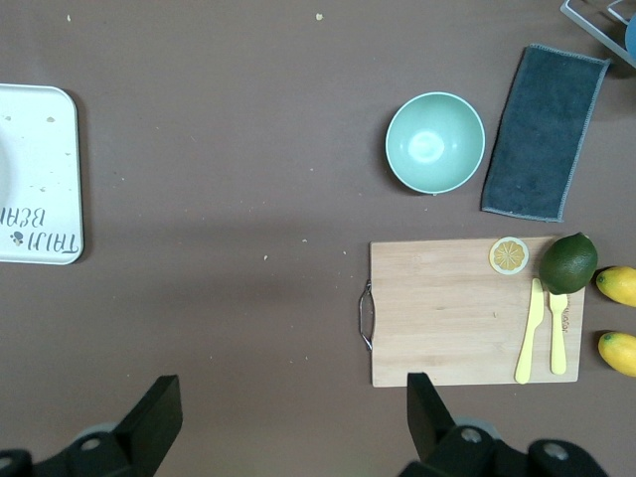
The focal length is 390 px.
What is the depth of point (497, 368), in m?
0.603
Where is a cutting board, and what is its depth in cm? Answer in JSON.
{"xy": [451, 317], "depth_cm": 59.1}
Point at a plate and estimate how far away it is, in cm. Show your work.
Location: (41, 193)
Endpoints: (41, 86), (41, 262)
Size in pixels = 262 - 86 = 176 px
Real size ≈ 26.5 cm
Depth = focal length * real size / size in pixels = 390 * 26.5 / 176 = 58.7 cm
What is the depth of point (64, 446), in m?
0.655
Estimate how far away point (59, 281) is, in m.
0.608
